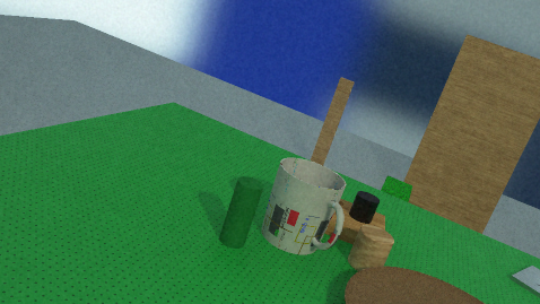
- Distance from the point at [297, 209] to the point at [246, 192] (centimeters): 8.0 cm
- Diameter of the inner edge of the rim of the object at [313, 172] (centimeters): 9.4 cm
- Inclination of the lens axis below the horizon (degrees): 18°
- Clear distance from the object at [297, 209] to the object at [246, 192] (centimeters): 3.4 cm
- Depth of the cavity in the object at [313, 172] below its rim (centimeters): 10.5 cm
